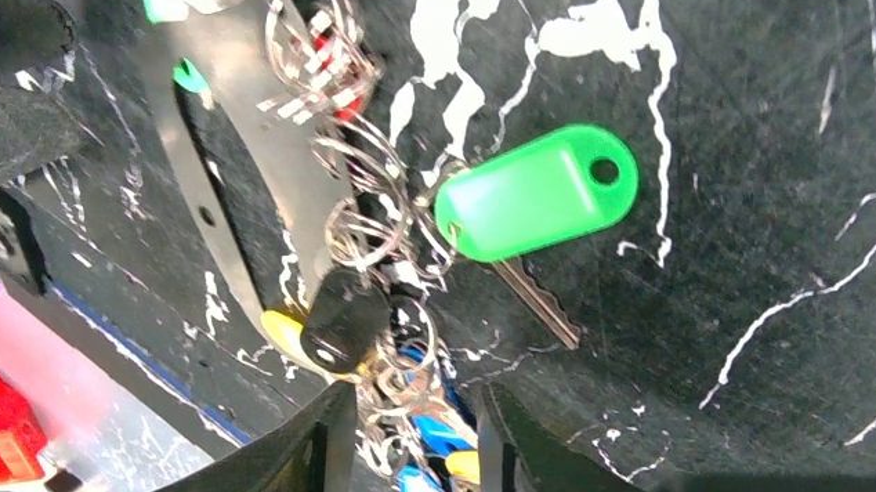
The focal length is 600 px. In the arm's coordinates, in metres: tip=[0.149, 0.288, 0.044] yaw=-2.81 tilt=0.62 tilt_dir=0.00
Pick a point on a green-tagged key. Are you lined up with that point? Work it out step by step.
Green-tagged key: pixel (551, 191)
Spot straight below the gripper: (472, 331)
Gap right in the image ≈ 0.020 m
Gap up in the image ≈ 0.050 m
Image right, in the arm's axes = (cos(yaw), sin(yaw)) = (cos(-2.81), sin(-2.81)) = (-0.946, -0.326)
Image up, in the arm's axes = (-sin(yaw), cos(yaw)) = (0.326, -0.946)
Move = gap right × image right + gap up × image up = 0.020 × (-0.946, -0.326) + 0.050 × (0.326, -0.946) = (-0.003, -0.054) m
New position = tip + move = (0.149, 0.288) + (-0.003, -0.054) = (0.146, 0.234) m
Length of the move = √((-0.003)² + (-0.054)²) = 0.054 m
Lined up (within 0.02 m)? 0.054 ≥ 0.02, so no
